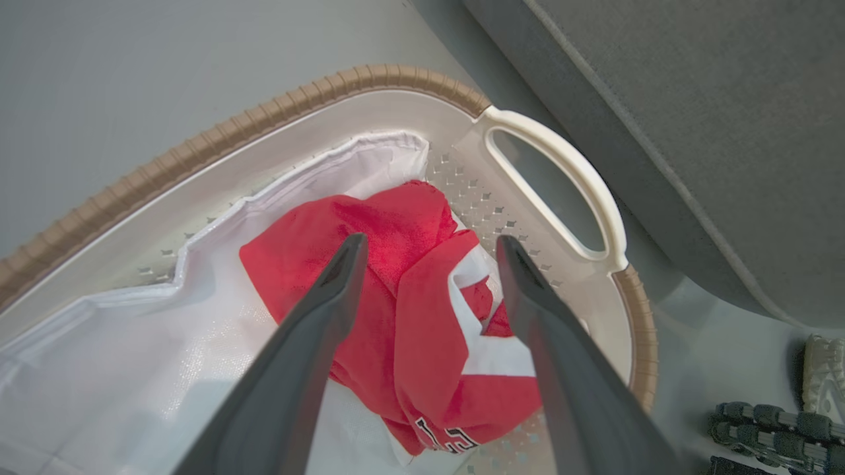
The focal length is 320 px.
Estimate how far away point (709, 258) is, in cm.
27.5
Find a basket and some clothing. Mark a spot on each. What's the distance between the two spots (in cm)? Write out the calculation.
Basket: at (107, 249), depth ≈ 14.8 cm
Clothing: at (400, 370), depth ≈ 15.5 cm
Gap in the image plane ≈ 15.3 cm
Depth gap = 15.5 - 14.8 = 0.7 cm
Straight-line distance = √(gap in the image plane² + depth gap²) = √(15.3² + 0.7²) = 15.3 cm
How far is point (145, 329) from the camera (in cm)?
18.6
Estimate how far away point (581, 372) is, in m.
0.07
